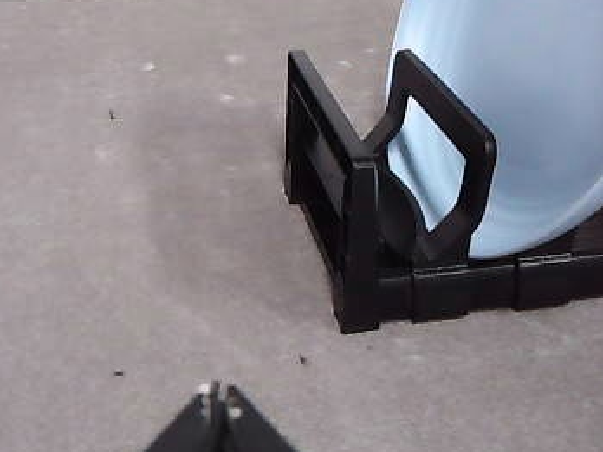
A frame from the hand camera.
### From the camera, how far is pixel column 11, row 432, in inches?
About 10.6 in.

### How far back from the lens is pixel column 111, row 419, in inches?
About 10.9 in.

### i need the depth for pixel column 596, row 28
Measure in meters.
About 0.318 m.

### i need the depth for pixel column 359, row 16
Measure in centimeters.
About 64.6 cm.

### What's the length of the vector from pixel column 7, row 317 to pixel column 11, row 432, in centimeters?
About 6.7 cm.

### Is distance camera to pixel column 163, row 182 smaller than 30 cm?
No.

